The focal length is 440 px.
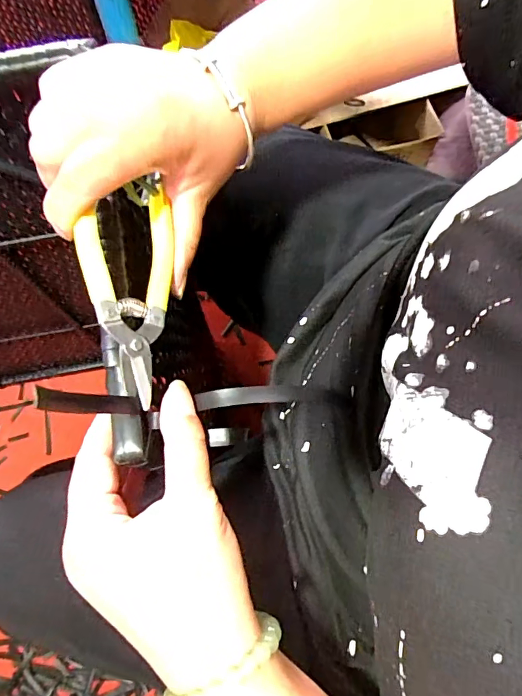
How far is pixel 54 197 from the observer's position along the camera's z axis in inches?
8.12

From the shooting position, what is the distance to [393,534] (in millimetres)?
175

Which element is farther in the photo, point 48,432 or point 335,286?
point 48,432

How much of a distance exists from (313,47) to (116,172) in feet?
0.464

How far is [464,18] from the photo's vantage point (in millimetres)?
244

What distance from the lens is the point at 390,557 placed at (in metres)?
0.175

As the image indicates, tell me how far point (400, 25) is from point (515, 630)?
288 mm

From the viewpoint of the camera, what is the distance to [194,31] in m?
0.894

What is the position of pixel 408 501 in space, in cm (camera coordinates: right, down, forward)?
(5.7, 5.9, 16.9)

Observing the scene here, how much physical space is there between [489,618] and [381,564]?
50 millimetres

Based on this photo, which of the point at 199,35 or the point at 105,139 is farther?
the point at 199,35

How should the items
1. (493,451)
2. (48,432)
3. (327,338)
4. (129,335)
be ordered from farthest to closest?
(48,432)
(327,338)
(129,335)
(493,451)

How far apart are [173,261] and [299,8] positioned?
0.525 ft

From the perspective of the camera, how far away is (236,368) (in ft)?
2.989

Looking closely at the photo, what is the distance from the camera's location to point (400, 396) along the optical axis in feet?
0.664

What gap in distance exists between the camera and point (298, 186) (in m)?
0.399

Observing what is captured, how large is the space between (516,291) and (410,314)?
0.063 m

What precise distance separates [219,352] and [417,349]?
710 millimetres

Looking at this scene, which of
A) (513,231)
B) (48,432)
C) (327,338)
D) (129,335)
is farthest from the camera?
(48,432)

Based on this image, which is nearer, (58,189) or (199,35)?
(58,189)

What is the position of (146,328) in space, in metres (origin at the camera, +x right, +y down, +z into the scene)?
(-0.060, -0.010, 0.232)

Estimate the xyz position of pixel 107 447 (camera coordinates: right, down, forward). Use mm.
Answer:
(-78, 50, 222)

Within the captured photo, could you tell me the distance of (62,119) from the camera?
8.28 inches
